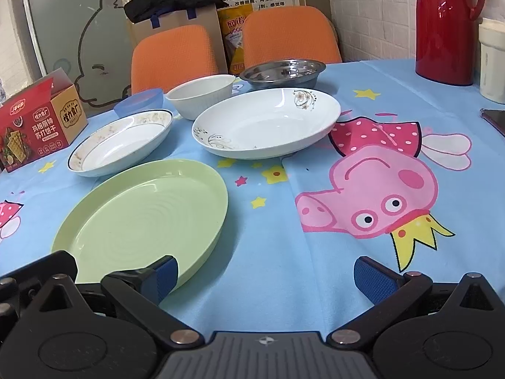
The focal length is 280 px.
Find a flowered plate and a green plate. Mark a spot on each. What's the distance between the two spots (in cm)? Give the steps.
Flowered plate: at (266, 128), depth ≈ 34.3 cm
Green plate: at (141, 222), depth ≈ 23.6 cm
Difference across the image ≈ 15.9 cm
Depth difference = 34.3 − 23.6 = 10.7 cm
Total distance = √(difference across the image² + depth difference²) = √(15.9² + 10.7²) = 19.2 cm
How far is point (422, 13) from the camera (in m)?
0.398
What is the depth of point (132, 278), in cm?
9.0
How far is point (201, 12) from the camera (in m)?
1.056
